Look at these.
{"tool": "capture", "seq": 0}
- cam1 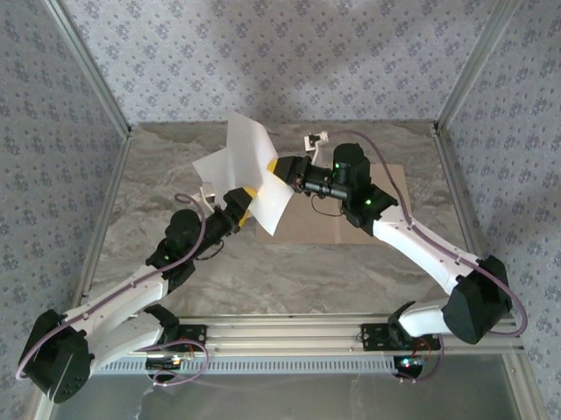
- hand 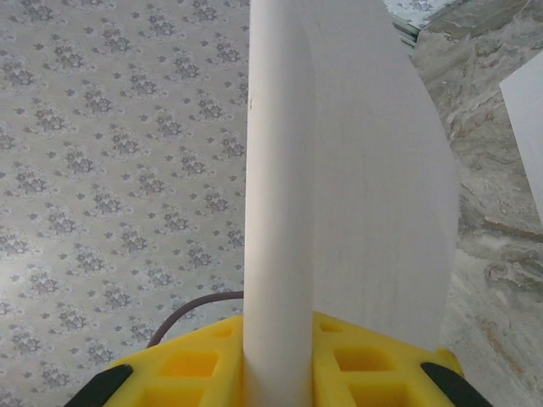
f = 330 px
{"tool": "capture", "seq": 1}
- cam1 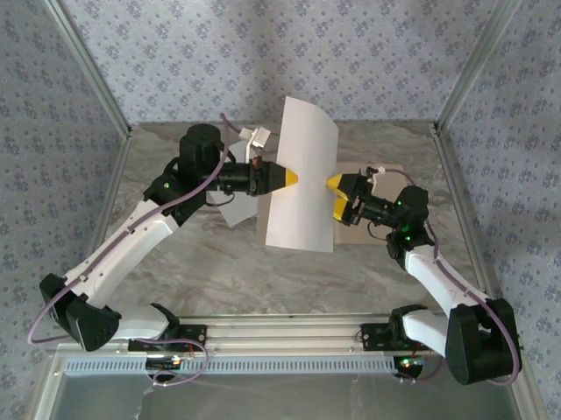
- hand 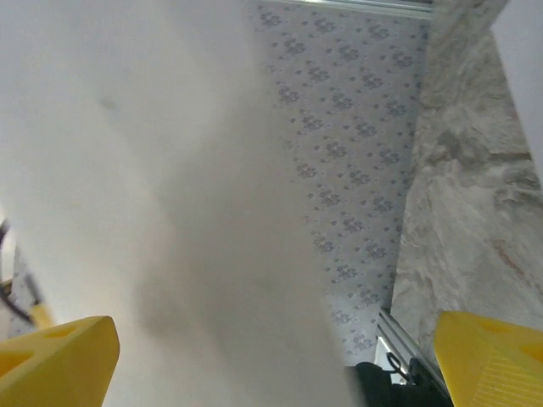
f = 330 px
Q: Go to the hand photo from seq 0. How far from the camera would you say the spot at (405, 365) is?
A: about 62 mm
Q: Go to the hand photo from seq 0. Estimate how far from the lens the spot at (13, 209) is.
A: about 580 mm
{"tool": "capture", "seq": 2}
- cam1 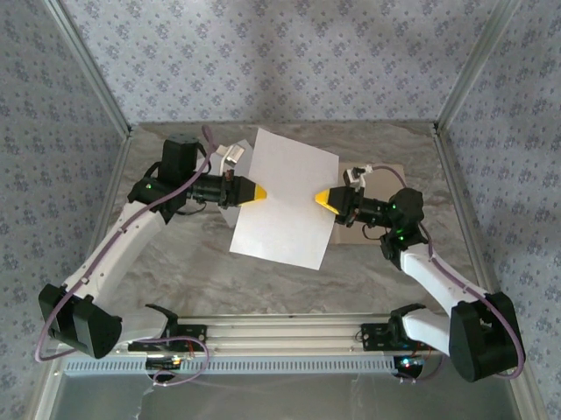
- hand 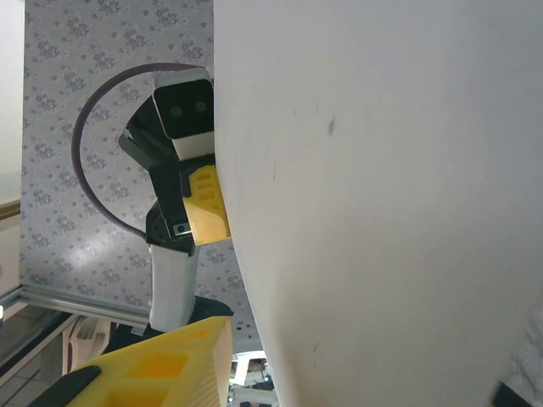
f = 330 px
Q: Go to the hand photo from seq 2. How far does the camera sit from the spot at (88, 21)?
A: about 723 mm
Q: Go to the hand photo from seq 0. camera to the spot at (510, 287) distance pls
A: about 361 mm
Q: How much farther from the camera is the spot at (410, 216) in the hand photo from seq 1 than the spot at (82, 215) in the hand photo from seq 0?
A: 93 mm
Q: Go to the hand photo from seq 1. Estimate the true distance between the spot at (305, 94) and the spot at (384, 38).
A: about 230 mm
